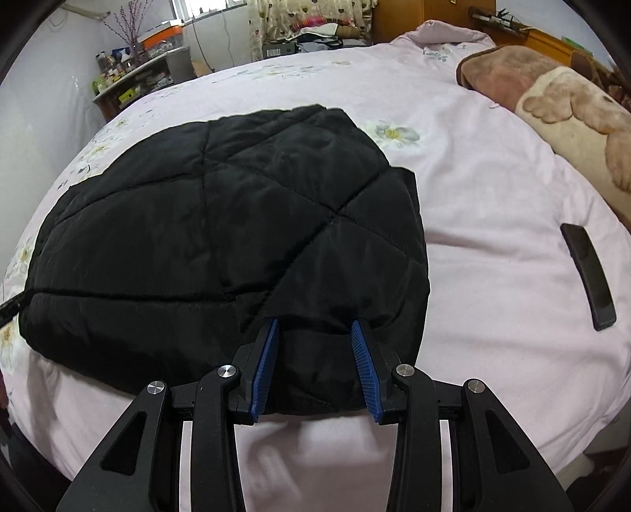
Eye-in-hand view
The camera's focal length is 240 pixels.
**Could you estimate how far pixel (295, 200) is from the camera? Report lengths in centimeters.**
13.9 cm

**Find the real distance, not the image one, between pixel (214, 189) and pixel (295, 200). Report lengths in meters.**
0.053 m

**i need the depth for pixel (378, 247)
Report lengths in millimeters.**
135 mm

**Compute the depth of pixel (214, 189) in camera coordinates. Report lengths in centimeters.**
14.0 cm

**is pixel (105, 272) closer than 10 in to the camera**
yep

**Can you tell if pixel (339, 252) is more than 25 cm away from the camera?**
nope

